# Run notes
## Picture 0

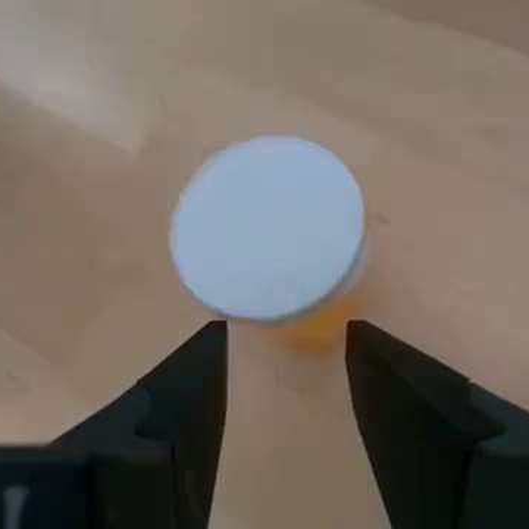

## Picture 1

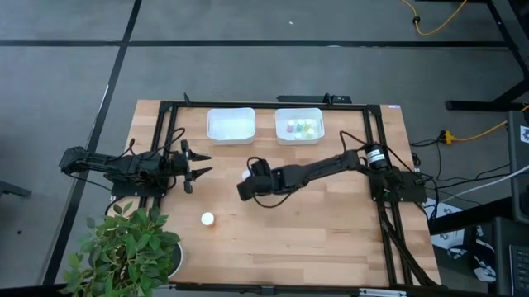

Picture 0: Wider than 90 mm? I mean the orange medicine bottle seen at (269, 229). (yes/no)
No.

